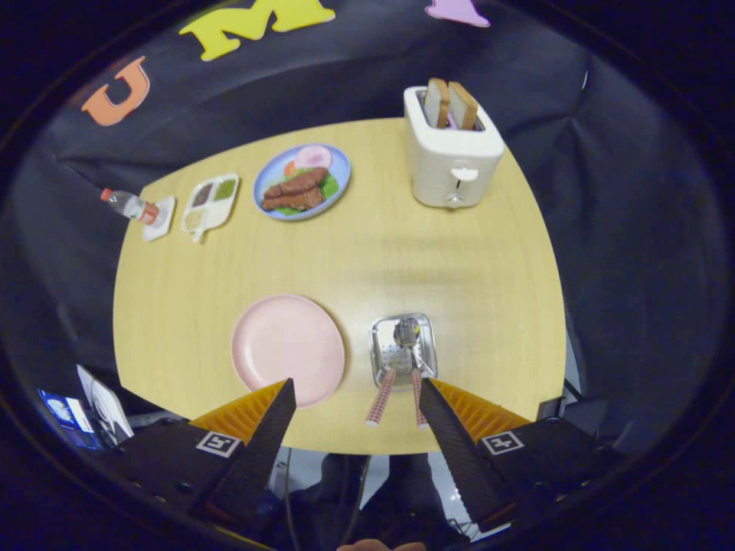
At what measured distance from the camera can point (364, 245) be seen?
387mm

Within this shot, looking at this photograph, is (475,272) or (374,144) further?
(374,144)

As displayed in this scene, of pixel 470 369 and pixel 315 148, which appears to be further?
pixel 315 148

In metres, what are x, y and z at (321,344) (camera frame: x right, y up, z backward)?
(-0.067, -0.116, -0.345)

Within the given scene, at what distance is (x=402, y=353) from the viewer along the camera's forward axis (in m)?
0.33

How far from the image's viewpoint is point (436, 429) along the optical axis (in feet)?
0.34

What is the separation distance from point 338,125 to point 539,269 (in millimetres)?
554

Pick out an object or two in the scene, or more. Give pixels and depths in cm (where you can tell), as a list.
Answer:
- small divided tray (210,202): 43.5 cm
- wire holder (403,353)
- table (357,252): 38.5 cm
- little bottle (129,206)

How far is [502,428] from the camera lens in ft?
0.24

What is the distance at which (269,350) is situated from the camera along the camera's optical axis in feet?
1.15

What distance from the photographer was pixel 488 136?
231mm

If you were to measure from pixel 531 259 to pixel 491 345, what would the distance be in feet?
0.59

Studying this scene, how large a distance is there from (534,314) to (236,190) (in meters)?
0.64

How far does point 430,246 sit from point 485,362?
0.22 m

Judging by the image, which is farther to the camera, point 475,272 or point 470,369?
point 475,272

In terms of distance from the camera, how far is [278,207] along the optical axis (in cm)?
39.7

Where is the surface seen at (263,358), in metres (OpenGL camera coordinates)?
(-0.165, -0.151, -0.347)

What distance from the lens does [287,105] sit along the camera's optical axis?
0.45m
